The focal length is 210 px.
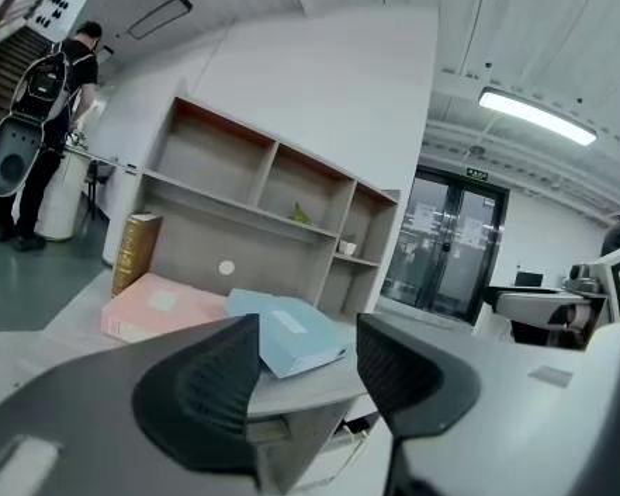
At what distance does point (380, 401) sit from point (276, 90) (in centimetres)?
157.2

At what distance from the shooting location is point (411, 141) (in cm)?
91.6

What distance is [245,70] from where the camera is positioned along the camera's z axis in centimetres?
126.6

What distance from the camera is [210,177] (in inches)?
23.52

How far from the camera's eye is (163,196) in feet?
1.765

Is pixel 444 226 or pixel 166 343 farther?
pixel 444 226

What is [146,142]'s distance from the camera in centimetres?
160.6

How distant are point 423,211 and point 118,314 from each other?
4.029 metres

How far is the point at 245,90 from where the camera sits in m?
1.249

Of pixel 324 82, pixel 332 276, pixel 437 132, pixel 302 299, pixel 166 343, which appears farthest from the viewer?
pixel 437 132

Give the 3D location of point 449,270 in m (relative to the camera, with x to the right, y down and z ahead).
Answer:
(2.406, 0.446, 3.355)

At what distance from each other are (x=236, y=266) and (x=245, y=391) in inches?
26.22

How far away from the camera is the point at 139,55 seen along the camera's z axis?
1.833 metres

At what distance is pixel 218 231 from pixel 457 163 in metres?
3.513

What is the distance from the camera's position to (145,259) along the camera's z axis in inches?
20.04

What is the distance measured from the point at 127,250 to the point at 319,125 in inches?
42.22

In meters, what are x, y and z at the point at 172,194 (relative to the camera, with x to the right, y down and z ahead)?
(-0.410, -0.149, 0.548)

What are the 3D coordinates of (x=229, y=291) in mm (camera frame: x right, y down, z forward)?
(-279, 158, 722)

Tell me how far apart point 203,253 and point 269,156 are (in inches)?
14.76

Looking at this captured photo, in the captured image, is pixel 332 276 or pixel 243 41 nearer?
pixel 332 276

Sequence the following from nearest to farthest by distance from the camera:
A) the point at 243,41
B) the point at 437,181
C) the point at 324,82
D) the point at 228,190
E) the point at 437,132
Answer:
the point at 228,190 < the point at 324,82 < the point at 243,41 < the point at 437,132 < the point at 437,181

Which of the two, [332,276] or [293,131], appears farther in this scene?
[293,131]

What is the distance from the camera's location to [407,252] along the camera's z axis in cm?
357.3
